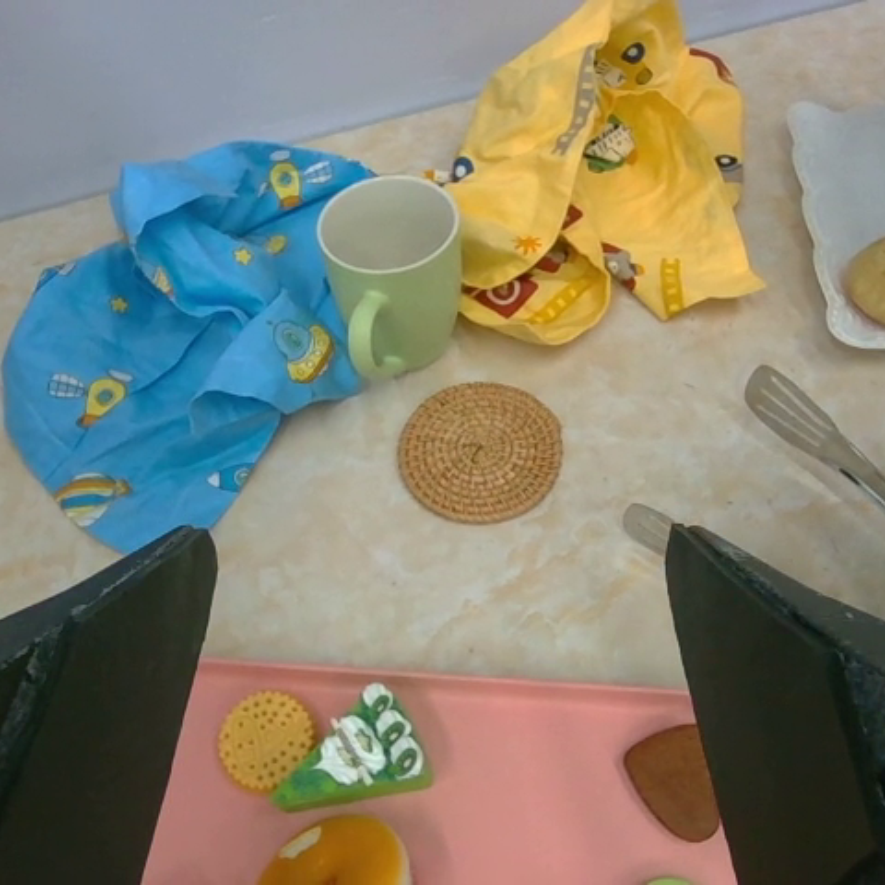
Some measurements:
Prompt: From the jaws, how far left or right is the round woven brown coaster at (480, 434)? I need it in m. Answer in JSON. Count left as positive.
Response: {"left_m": -0.026}

Prompt: How far in front of the end effector tip, along its axis, is the round woven brown coaster? I need it in m. Answer in JSON.
Response: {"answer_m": 0.235}

Prompt: How far is it, along the gripper's heading, from the fingertips to the glossy pale green mug? I need it in m. Answer in JSON.
Response: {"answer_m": 0.332}

Prompt: How far is the pink plastic tray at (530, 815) displaced sideways from the gripper fingers? I need it in m. Answer in JSON. Use signs: + is left.
Response: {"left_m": -0.043}

Prompt: Figure out whether the glossy pale green mug lies left or right of the hand. Answer in JSON.
Response: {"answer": "left"}

Prompt: How far into the scene is the pink plastic tray, counting from the camera? I need it in m. Answer in JSON.
Response: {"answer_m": 0.367}

